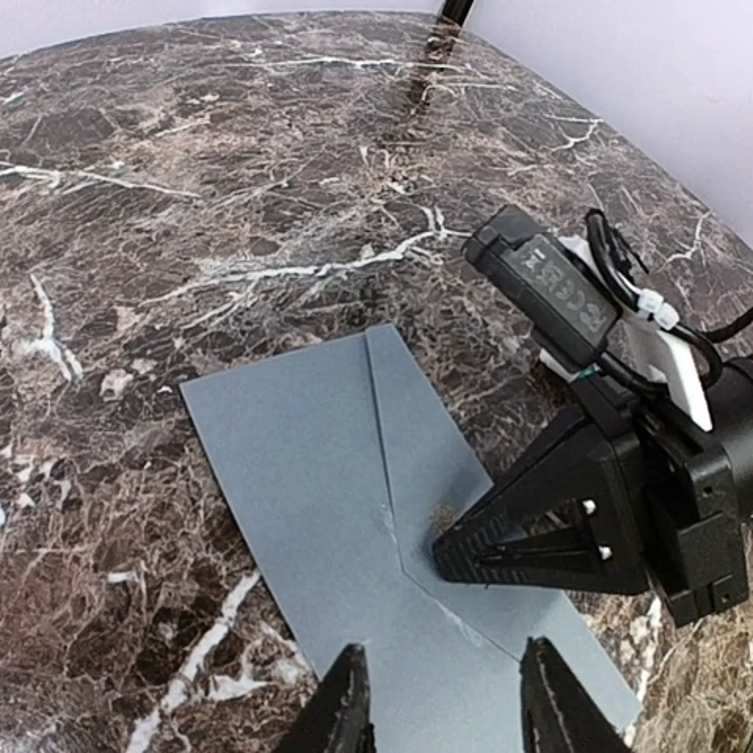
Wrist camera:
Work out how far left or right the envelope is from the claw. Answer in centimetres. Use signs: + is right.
-4.3
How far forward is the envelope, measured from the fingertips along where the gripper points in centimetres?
12.6
